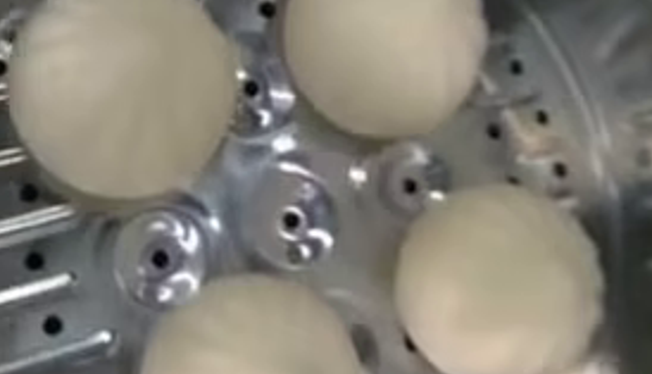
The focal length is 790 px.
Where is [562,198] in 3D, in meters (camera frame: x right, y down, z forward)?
(0.096, 0.005, 0.335)

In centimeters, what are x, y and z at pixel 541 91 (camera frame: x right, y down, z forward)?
(8.9, -3.9, 34.3)

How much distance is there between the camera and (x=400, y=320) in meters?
0.298

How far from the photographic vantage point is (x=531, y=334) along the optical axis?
27.5 centimetres

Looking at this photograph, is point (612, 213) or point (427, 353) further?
point (612, 213)

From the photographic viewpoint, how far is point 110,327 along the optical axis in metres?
0.263

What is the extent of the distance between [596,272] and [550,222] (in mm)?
27

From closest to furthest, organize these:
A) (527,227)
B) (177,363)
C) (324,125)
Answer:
(177,363), (527,227), (324,125)

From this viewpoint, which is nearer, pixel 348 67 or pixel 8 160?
pixel 8 160

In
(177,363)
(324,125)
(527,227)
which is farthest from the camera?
(324,125)

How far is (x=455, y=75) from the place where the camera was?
29.8 centimetres

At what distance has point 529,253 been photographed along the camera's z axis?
0.273m

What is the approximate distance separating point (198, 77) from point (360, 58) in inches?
2.49

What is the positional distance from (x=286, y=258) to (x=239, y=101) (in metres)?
0.061

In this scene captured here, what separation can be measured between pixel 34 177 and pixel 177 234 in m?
0.053

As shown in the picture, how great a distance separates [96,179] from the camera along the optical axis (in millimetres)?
255

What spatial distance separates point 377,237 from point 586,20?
0.120 meters

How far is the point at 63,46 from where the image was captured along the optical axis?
0.246 m

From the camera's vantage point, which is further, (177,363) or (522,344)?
(522,344)

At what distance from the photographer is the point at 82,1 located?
0.253 m

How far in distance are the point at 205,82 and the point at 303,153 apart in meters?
0.054

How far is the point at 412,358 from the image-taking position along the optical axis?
0.985ft

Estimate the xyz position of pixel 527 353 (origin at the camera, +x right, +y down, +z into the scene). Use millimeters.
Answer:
(68, 58, 276)
